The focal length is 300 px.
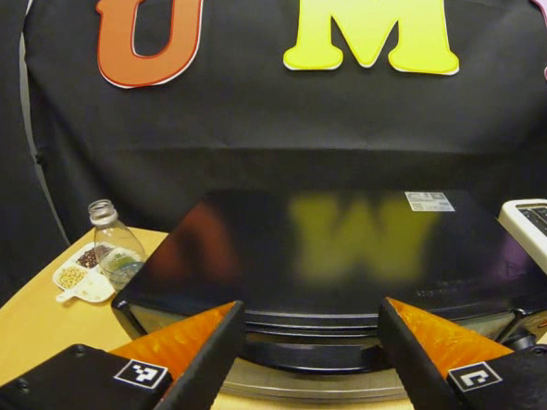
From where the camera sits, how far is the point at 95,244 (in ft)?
0.92

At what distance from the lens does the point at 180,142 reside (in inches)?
22.57

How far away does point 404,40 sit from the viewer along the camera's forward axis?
42.5cm

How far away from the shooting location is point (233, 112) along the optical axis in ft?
1.76

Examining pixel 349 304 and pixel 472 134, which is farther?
pixel 472 134

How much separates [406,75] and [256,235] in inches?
17.50

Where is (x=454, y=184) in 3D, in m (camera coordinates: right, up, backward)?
(0.348, 0.039, -0.492)

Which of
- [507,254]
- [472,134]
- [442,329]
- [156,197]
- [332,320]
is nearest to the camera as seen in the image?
[442,329]

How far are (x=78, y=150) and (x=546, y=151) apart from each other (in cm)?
108.0

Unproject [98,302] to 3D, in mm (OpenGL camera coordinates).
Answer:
(-276, -174, -377)

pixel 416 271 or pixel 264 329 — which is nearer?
pixel 264 329

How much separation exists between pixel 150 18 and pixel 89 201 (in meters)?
0.52

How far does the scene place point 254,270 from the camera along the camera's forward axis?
19.4cm

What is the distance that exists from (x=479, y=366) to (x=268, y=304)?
0.396ft

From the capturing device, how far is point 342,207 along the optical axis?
26.8 cm

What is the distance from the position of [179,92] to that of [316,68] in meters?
0.27

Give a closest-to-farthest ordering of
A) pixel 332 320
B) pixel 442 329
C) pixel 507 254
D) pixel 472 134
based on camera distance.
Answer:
pixel 442 329 → pixel 332 320 → pixel 507 254 → pixel 472 134

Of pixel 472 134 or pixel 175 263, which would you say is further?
pixel 472 134

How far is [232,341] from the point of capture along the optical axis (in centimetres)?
12.6

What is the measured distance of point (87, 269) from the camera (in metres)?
0.43

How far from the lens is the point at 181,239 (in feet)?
0.77

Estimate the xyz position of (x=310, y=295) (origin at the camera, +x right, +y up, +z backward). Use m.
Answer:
(0.020, -0.062, -0.167)

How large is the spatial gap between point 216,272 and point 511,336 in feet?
0.68
